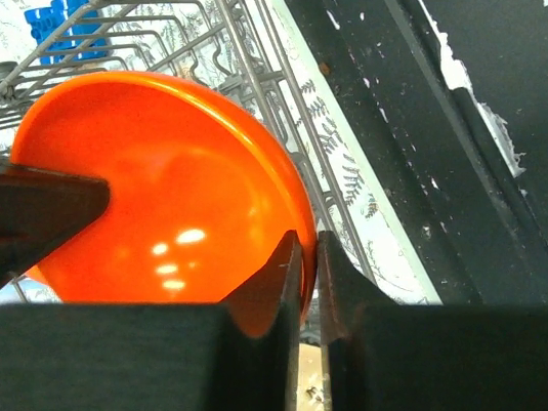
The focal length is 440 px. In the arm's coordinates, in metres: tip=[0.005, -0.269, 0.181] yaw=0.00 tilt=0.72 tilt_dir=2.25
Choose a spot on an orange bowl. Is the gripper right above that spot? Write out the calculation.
Orange bowl: at (134, 128)
Going straight down, the gripper lands at: (441, 132)
Offset right in the picture ≈ -0.064 m
Offset up in the picture ≈ 0.032 m
Picture right, in the arm's axes = (cos(yaw), sin(yaw)) = (cos(0.00), sin(0.00)) = (1.000, 0.000)
Picture up, in the arm's axes = (-sin(yaw), cos(yaw)) = (0.000, 1.000)
Move = offset right · picture right + offset up · picture up = -0.064 · (1.000, 0.000) + 0.032 · (0.000, 1.000) = (-0.064, 0.032) m
Target = tip + move = (0.005, -0.269) + (-0.064, 0.032) = (-0.059, -0.237) m
Distance to move = √((-0.064)² + 0.032²) = 0.072 m
Lined up (within 0.02 m)? 0.072 ≥ 0.02, so no
